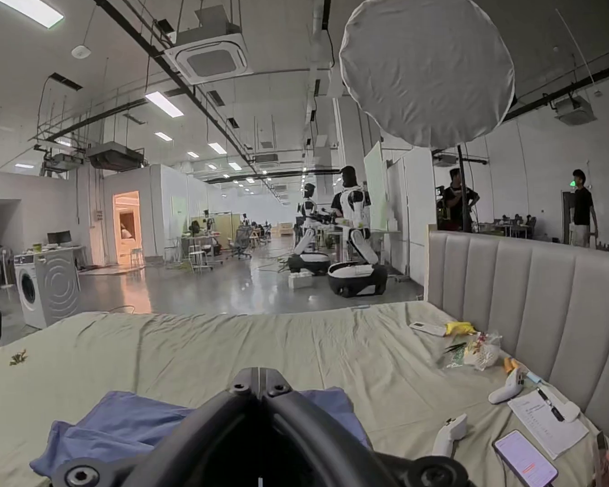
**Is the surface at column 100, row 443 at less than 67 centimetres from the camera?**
yes

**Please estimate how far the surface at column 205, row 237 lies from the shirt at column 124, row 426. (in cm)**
639.5

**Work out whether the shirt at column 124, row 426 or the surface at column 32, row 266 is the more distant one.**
surface at column 32, row 266

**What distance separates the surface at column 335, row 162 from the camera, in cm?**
777.3

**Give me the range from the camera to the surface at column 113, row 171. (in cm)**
648.6

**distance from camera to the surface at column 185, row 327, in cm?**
99.5

